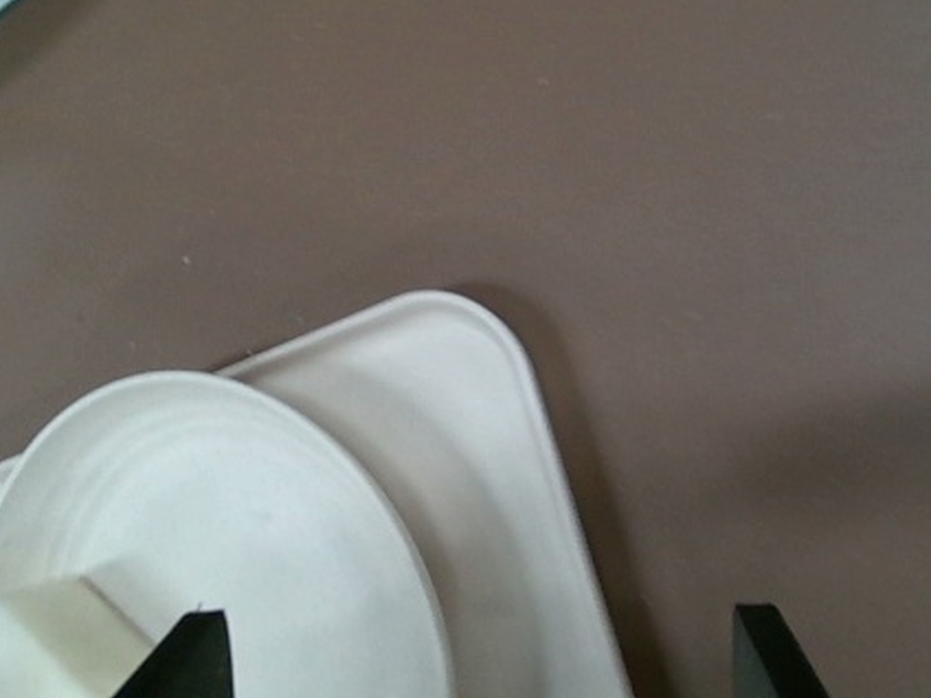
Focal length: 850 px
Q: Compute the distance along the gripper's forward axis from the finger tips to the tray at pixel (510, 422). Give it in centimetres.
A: 9.4 cm
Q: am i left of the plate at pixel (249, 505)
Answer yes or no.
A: no
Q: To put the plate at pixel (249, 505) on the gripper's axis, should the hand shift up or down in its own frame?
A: down
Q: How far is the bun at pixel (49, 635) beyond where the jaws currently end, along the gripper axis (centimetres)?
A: 12.0 cm
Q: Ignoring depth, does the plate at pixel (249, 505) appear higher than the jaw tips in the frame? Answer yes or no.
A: yes
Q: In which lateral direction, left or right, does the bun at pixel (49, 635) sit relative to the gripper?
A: left
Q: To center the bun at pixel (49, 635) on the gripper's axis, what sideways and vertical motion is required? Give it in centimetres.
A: 15.6 cm left and 6.5 cm down
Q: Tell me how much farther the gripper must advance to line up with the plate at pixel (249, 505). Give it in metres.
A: 0.125 m
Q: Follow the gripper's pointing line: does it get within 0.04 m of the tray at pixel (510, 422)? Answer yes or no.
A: yes
